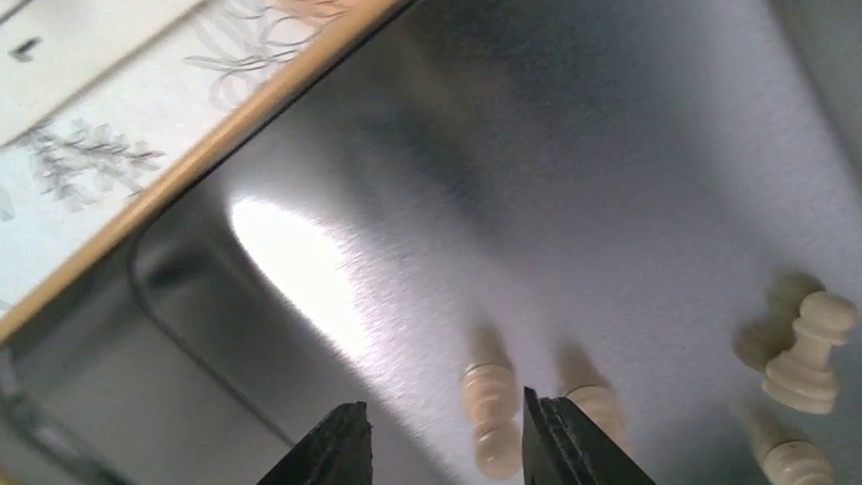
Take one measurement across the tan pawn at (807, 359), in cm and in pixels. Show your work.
Actual size ≈ 3.2 cm
Endpoints: (792, 406), (830, 293)
Size in the image = √((830 - 792)² + (406 - 293)²) = 119 px
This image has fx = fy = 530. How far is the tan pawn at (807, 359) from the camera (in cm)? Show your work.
Depth = focal length · actual size / size in the image = 530 · 3.2 / 119 = 14.3 cm
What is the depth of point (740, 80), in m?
0.115
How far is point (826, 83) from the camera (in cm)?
11.5
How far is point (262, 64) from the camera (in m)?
0.115
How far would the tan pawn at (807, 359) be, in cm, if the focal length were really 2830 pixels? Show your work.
Depth = focal length · actual size / size in the image = 2830 · 3.2 / 119 = 76.1 cm
